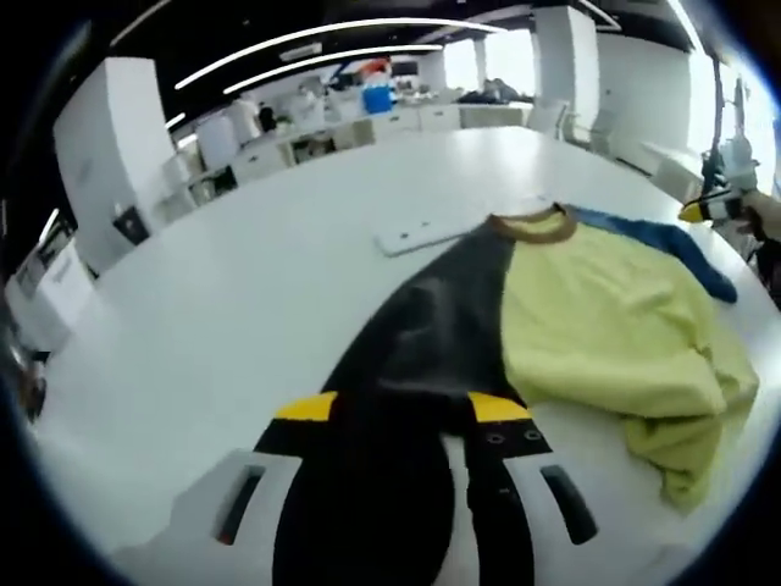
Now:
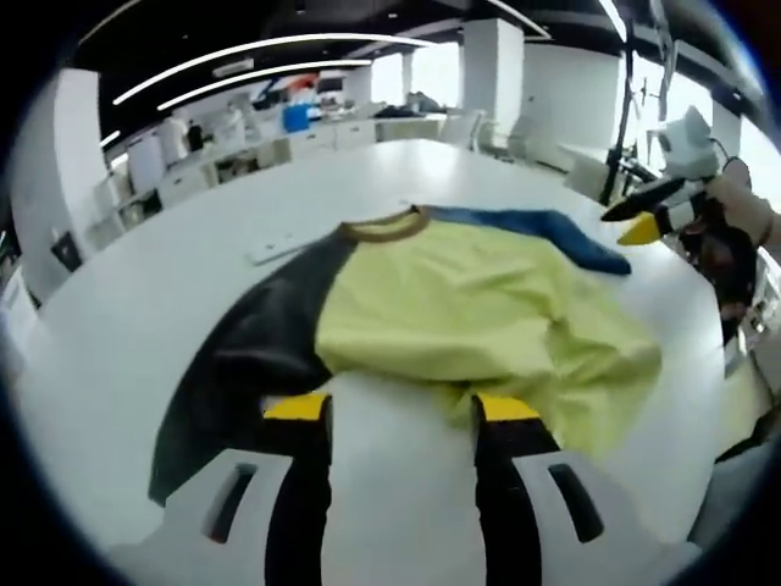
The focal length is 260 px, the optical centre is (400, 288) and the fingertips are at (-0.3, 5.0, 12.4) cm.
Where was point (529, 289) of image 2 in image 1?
[679, 315]
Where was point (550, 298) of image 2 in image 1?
[695, 326]
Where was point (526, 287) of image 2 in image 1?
[676, 312]
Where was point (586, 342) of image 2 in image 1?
[720, 375]
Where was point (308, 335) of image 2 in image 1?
[491, 357]
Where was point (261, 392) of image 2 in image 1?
[439, 430]
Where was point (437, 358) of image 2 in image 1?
[642, 393]
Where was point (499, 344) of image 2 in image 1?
[699, 381]
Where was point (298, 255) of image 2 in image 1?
[449, 251]
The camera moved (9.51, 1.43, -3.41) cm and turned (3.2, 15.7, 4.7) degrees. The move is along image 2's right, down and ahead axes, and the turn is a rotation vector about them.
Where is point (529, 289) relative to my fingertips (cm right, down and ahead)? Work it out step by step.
In image 1: (679, 315)
Lens distortion: too large to triangulate
Depth by eye ≈ 24.1 cm
Right of the camera ≈ 13.1 cm
Down from the camera ≈ 0.2 cm
Offset = (right, down, depth) − fingertips = (13.1, 0.2, 24.1) − (-0.3, 5.0, 12.4) = (13.4, -4.8, 11.7) cm
Between the fingers? no
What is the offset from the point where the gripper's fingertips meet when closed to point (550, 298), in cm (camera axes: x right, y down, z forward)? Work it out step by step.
In image 1: (695, 326)
Lens distortion: too large to triangulate
Depth by eye ≈ 22.3 cm
Right of the camera ≈ 14.7 cm
Down from the camera ≈ 1.0 cm
Offset = (right, down, depth) − fingertips = (14.7, 1.0, 22.3) − (-0.3, 5.0, 12.4) = (15.0, -4.0, 9.9) cm
Between the fingers? no
